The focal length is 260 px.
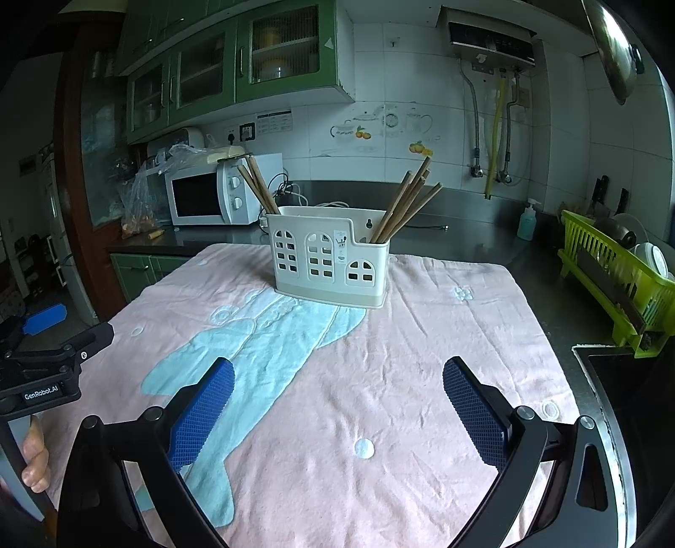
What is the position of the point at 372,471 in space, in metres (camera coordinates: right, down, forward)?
(0.032, 0.166, 0.188)

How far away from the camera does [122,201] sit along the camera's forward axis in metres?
0.910

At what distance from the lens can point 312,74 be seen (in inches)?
23.78

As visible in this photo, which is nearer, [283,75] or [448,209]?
[283,75]

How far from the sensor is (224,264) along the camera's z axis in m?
0.574

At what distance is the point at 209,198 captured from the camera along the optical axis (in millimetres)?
857

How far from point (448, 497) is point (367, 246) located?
32.5 centimetres

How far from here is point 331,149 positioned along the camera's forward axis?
1.011 m

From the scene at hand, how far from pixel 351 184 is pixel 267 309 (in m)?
0.815

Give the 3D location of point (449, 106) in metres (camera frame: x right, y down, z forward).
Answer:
(0.457, -0.732, 0.796)

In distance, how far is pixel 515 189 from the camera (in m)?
0.869

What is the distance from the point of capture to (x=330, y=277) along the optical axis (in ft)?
1.330

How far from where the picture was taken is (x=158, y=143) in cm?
96.6

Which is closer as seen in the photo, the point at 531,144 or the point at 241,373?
the point at 241,373

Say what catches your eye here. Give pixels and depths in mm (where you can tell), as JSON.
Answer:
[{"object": "green dish rack", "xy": [616, 273]}, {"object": "towel", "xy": [422, 357], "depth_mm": 313}, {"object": "soap bottle", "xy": [527, 221], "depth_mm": 769}]

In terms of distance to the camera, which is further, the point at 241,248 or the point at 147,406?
the point at 241,248

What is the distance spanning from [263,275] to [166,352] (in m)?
0.257

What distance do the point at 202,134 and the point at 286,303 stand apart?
45.14 inches
